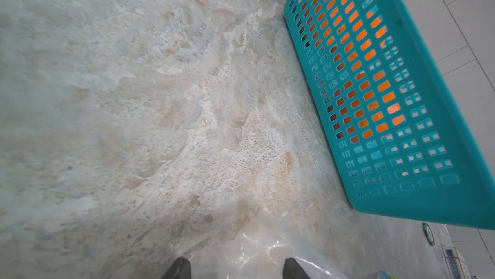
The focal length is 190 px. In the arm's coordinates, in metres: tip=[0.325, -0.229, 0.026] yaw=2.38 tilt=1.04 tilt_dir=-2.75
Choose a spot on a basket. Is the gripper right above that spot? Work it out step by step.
Basket: pixel (413, 169)
Going straight down, the gripper lands at: (217, 263)
Error right in the picture ≈ 0.147 m
Error up in the picture ≈ 0.064 m
Picture right, in the arm's axes = (cos(yaw), sin(yaw)) = (cos(2.38), sin(2.38)) = (-0.724, 0.690)
Picture up, in the arm's axes = (-sin(yaw), cos(yaw)) = (-0.690, -0.724)
Move = error right * picture right + error up * picture up = 0.147 * (-0.724, 0.690) + 0.064 * (-0.690, -0.724) = (-0.151, 0.055) m
Target = tip + move = (0.325, -0.229) + (-0.151, 0.055) = (0.174, -0.174) m
Length of the move = sqrt((-0.151)^2 + 0.055^2) = 0.161 m
Lined up (within 0.02 m)? 0.161 >= 0.02, so no
